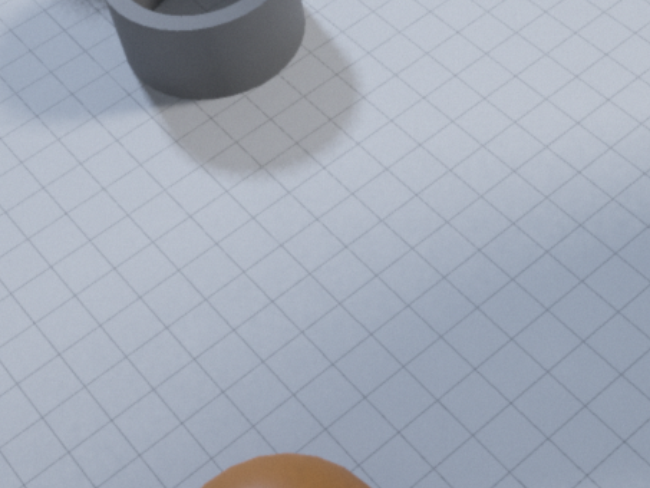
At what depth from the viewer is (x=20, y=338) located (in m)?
0.501

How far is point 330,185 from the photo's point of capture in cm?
52.9

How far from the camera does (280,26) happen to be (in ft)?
1.816

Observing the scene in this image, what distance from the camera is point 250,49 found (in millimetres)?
548

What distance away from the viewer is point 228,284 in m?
0.504

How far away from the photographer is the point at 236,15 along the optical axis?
53.0cm

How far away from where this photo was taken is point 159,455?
461 millimetres

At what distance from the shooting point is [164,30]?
53.1 centimetres
